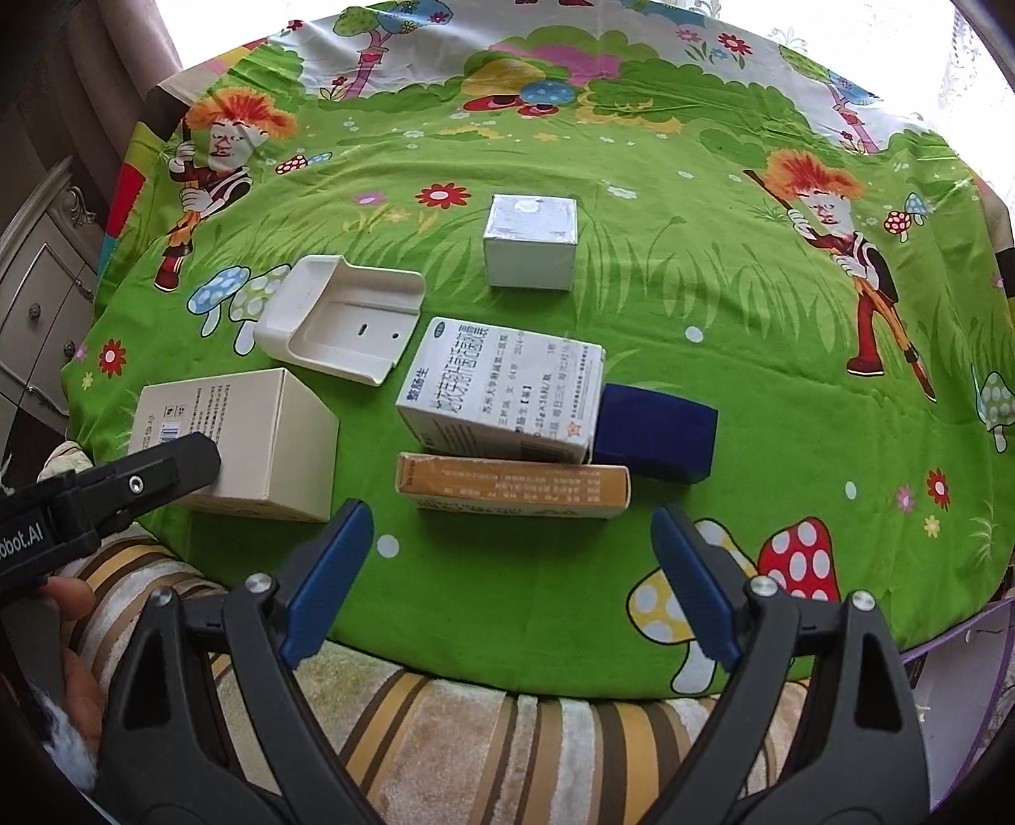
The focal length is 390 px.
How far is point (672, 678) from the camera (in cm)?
11.6
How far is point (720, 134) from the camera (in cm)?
27.8
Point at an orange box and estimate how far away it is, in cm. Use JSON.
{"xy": [514, 486], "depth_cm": 12.6}
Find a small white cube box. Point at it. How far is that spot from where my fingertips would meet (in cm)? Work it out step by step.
Where the fingertips would meet: at (516, 502), depth ~ 12.9 cm
Small white cube box: at (530, 241), depth ~ 17.3 cm
Forward = object depth - fingertip depth = 17.3 - 12.9 = 4.4 cm
Right of the fingertips ~ 0.7 cm
Down from the fingertips ~ -10.8 cm
Straight-line distance = sqrt(forward**2 + right**2 + down**2) = sqrt(4.4**2 + 0.7**2 + (-10.8)**2) = 11.7 cm
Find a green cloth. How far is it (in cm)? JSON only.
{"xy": [698, 304], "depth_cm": 19.4}
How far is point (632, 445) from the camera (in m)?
0.138
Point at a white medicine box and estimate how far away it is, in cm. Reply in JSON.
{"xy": [502, 396], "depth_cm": 13.0}
